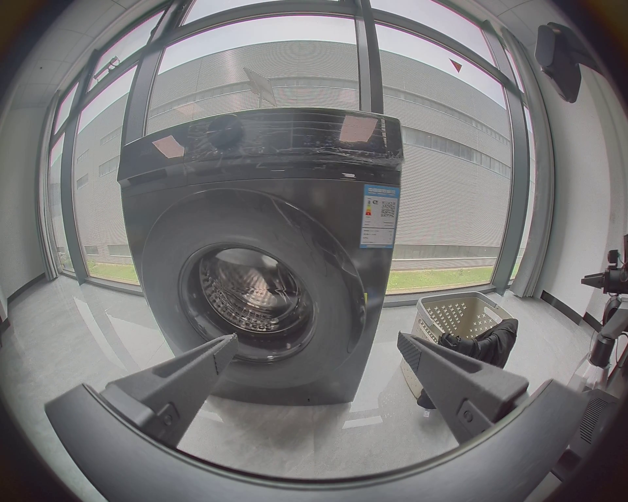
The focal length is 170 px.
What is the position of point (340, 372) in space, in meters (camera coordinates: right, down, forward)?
(0.073, 0.335, 0.404)

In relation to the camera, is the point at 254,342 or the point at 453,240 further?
the point at 453,240

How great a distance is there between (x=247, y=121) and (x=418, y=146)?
102.8cm

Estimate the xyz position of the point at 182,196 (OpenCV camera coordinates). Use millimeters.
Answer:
(-234, -96, 248)

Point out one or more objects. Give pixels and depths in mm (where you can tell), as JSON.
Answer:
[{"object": "basket", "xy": [451, 314], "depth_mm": 588}, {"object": "machine", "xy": [262, 195], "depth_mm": 255}, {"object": "garment", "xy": [490, 343]}]

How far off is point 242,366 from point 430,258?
1246 millimetres

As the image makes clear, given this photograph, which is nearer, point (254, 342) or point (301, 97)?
point (254, 342)

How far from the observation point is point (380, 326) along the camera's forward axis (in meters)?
0.89

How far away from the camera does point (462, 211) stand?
0.95m

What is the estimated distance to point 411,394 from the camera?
0.48 meters

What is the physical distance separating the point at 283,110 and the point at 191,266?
1.096 feet

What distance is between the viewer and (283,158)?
9.24 inches

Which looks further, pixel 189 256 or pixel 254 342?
pixel 254 342

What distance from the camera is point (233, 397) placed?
453 mm

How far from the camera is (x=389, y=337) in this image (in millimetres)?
809

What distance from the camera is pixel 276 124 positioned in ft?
0.73

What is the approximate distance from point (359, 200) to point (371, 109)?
70.9 centimetres

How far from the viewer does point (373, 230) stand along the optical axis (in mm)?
284
